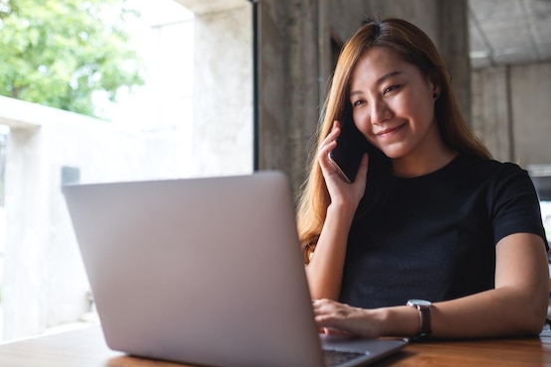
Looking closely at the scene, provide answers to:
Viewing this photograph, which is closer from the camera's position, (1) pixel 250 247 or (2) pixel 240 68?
(1) pixel 250 247

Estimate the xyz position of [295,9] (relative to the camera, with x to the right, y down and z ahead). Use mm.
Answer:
(120, -1029, 3363)

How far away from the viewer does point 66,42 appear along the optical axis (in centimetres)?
547

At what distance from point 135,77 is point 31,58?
1888 millimetres

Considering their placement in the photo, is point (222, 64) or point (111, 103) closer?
point (222, 64)

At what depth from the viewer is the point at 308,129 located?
3331 millimetres

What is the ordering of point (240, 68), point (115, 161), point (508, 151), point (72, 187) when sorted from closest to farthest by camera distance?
point (72, 187), point (240, 68), point (115, 161), point (508, 151)

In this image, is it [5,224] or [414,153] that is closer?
[414,153]

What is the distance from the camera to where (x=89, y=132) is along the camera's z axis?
5.73m

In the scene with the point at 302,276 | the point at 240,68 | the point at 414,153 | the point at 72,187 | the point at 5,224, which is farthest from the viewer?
the point at 5,224

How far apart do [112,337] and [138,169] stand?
539cm

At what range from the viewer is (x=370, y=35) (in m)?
1.43

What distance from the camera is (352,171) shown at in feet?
4.93

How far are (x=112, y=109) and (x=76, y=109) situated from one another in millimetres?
362

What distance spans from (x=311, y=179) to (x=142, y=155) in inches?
193

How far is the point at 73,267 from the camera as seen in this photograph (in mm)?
5594

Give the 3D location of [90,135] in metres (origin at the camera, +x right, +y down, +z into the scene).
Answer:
(-1.87, -0.49, 5.75)

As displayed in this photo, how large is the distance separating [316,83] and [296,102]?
17 centimetres

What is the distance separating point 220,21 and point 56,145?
267cm

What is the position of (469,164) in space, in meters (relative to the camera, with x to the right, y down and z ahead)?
(0.48, -0.05, 1.41)

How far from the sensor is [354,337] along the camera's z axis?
897mm

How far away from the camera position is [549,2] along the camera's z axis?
27.7 feet

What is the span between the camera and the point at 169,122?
4.72 metres
